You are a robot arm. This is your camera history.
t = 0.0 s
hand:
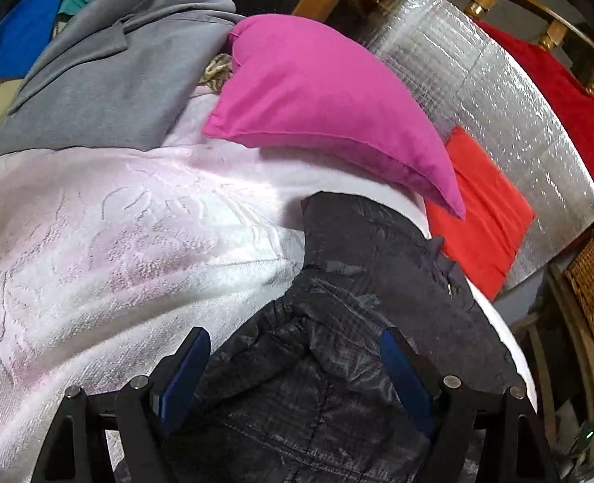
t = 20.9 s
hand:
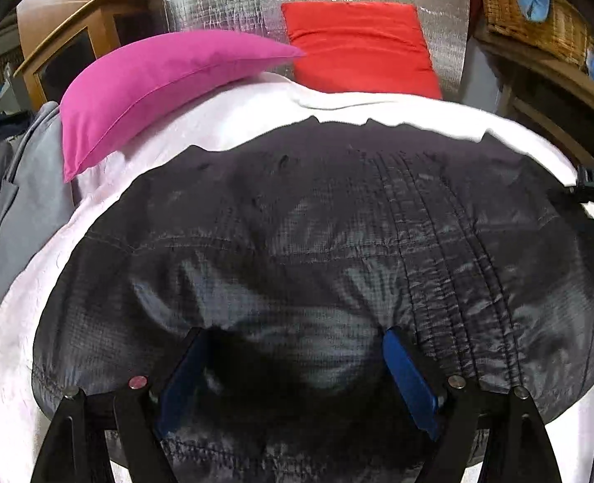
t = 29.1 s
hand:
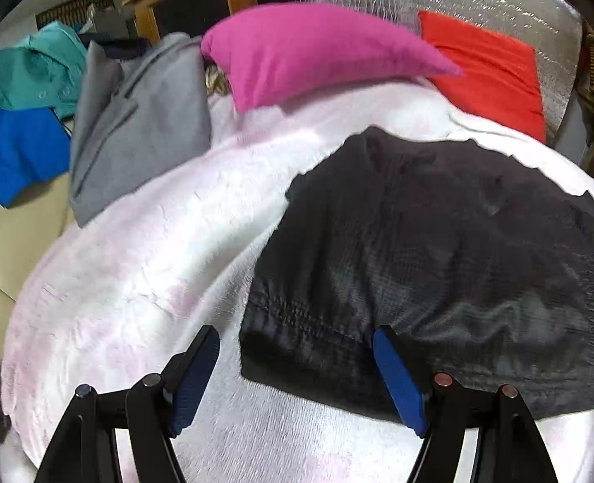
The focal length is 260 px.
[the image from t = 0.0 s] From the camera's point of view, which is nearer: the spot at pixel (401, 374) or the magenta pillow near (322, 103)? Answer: The spot at pixel (401, 374).
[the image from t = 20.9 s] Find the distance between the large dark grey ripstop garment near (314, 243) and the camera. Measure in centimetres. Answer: About 12.9 centimeters.
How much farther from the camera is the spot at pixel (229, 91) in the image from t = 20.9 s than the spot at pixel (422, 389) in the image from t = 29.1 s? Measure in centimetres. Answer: 28.3 centimeters.
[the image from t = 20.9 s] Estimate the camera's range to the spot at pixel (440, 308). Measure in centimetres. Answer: About 9.7 centimeters.
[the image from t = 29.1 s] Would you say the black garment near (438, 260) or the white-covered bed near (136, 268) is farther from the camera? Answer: The white-covered bed.
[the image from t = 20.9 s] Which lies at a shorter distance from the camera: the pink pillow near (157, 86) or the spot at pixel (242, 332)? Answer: The spot at pixel (242, 332).
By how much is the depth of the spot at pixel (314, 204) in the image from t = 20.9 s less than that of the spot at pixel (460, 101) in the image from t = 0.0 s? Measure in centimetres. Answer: 40.2 centimeters.
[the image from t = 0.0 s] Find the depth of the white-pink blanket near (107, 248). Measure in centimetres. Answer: About 15.2 centimeters.
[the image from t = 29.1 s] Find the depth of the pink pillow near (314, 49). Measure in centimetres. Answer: About 24.8 centimeters.
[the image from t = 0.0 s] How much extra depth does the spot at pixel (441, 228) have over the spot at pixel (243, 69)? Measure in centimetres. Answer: About 33.3 centimeters.
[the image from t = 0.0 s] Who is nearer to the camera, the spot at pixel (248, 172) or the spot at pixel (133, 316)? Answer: The spot at pixel (133, 316).
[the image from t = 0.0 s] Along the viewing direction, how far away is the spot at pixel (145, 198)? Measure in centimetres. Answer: About 20.5 centimeters.
